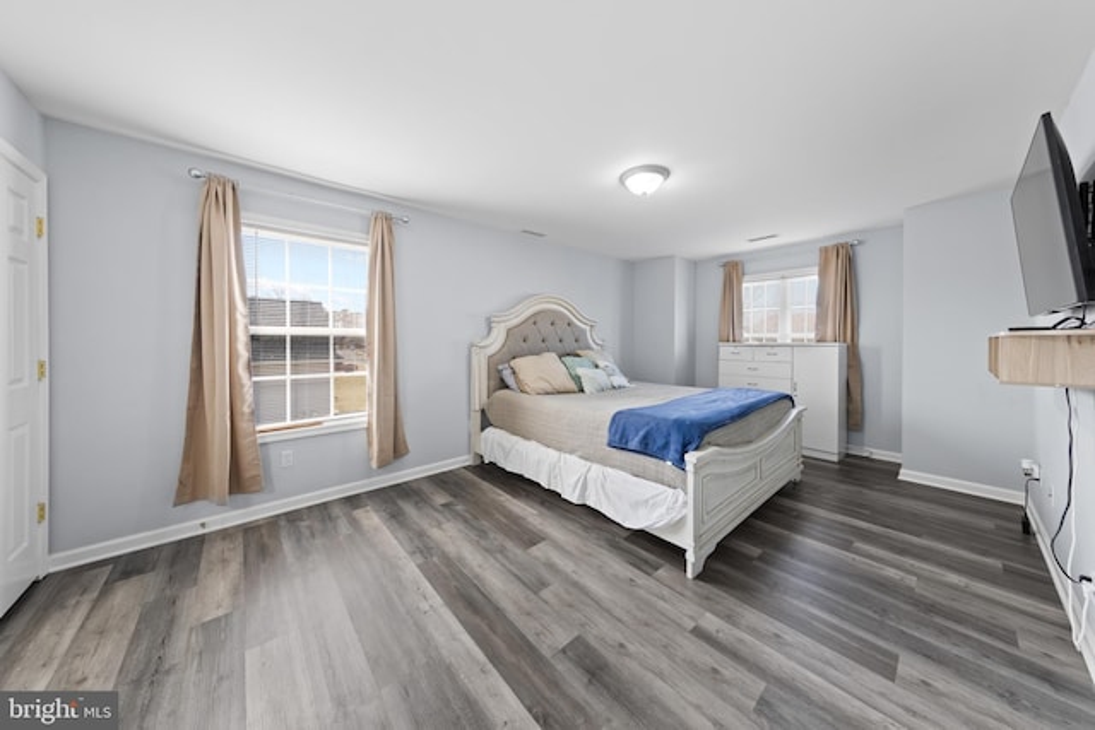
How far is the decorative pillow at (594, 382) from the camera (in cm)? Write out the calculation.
Edge pixels: (579, 380), (610, 380)
Actual span ≈ 31.2 cm
Span in pixels = 610 - 579 = 31 px
Focal length ≈ 380 px
Depth = focal length × actual span / span in pixels = 380 × 31.2 / 31 = 382.5 cm
